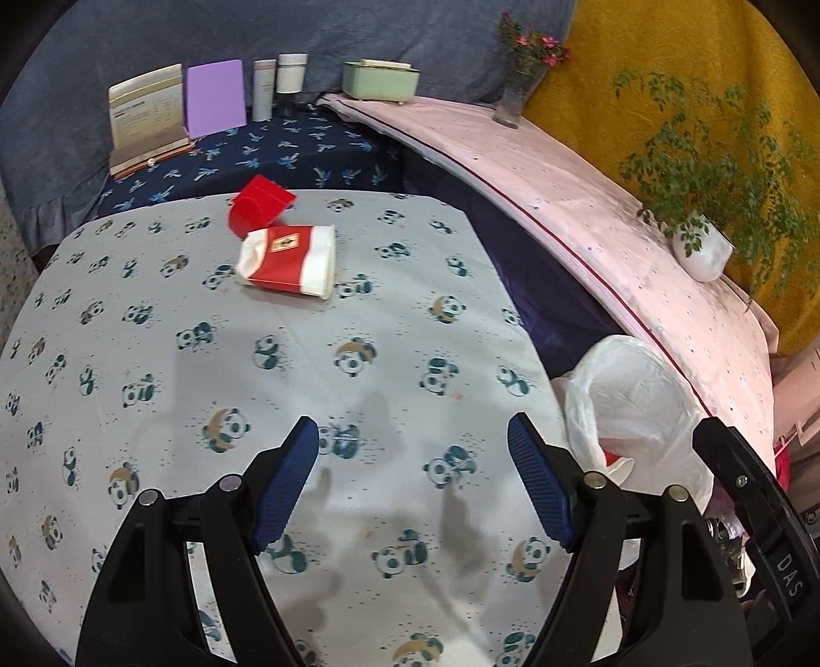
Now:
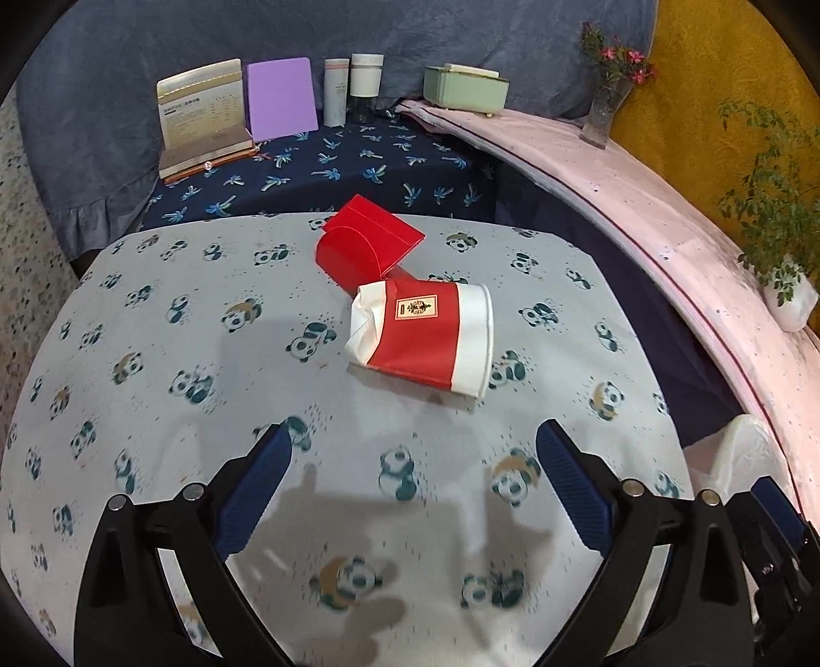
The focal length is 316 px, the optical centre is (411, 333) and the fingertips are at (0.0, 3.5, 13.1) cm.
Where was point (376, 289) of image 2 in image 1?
[260, 234]
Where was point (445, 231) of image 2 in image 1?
[329, 198]
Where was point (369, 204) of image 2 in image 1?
[264, 180]
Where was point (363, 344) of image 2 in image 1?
[246, 266]
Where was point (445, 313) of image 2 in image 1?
[302, 243]
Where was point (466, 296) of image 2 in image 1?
[318, 232]
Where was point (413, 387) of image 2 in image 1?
[283, 298]
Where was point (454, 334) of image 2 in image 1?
[305, 255]
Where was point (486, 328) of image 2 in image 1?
[328, 250]
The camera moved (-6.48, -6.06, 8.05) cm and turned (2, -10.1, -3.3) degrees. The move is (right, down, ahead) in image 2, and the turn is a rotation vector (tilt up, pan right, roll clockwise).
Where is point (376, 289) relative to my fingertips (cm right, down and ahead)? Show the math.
Match in image 1: (260, 234)
Lens distortion: too large to triangulate
Depth: about 19.8 cm
Right of the camera = (x - centre x) * depth / focal length = (376 - 411) * 19.8 / 316 = -2.2 cm
Down from the camera = (y - centre y) * depth / focal length = (289 - 333) * 19.8 / 316 = -2.8 cm
From the fingertips = (right, down, depth) - fingertips = (-2.2, -2.8, 19.8) - (0.0, 3.5, 13.1) = (-2.2, -6.3, 6.7) cm
If I closed now, would that point be between the fingertips? no
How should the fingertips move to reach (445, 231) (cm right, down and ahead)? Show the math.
Match in image 1: (329, 198)
Lens distortion: too large to triangulate
Depth: about 31.9 cm
Right of the camera: about 3.6 cm
Down from the camera: about -10.7 cm
From the fingertips = (right, down, depth) - fingertips = (3.6, -10.7, 31.9) - (0.0, 3.5, 13.1) = (3.6, -14.2, 18.8) cm
If I closed now, would that point be between the fingertips? no
